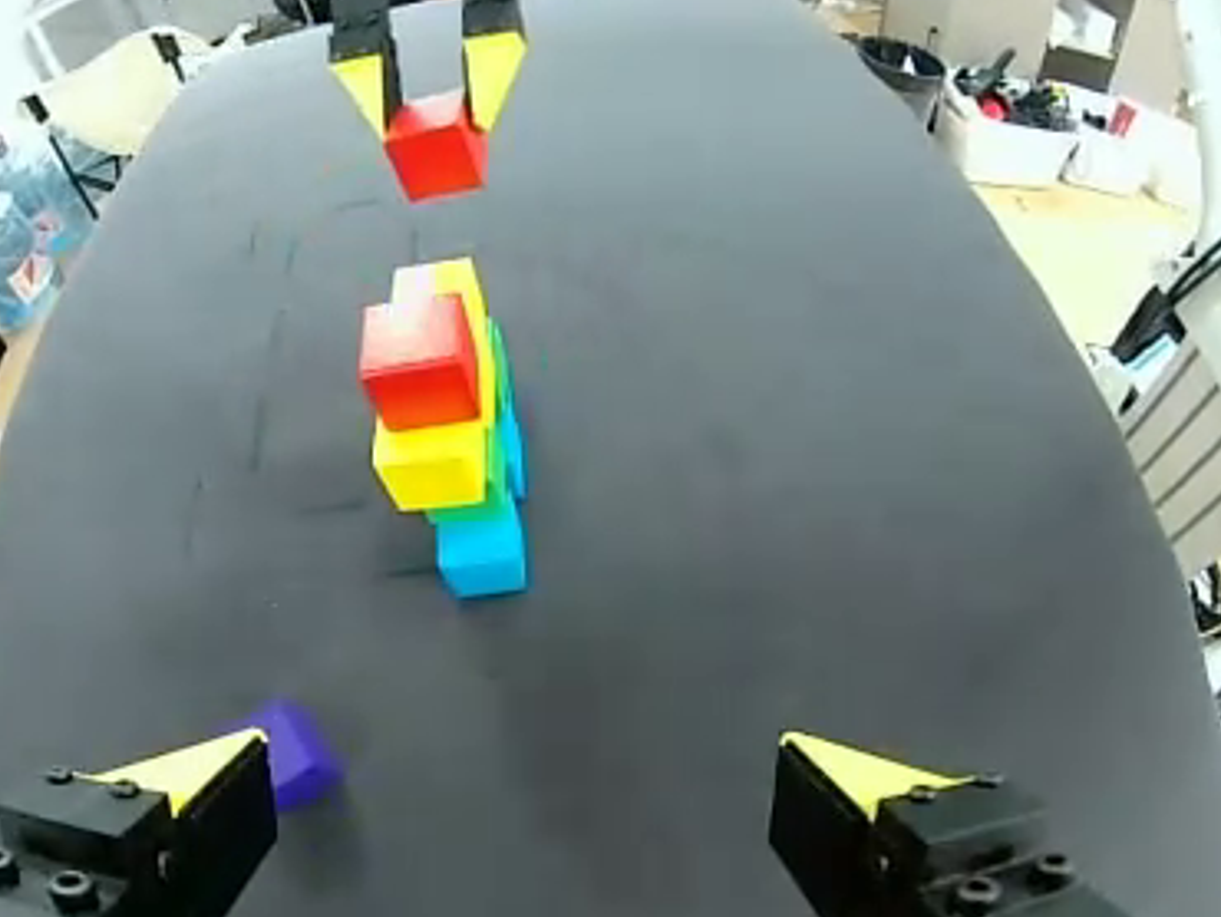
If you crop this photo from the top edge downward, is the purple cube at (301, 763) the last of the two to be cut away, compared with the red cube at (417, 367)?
yes

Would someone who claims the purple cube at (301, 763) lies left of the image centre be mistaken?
no

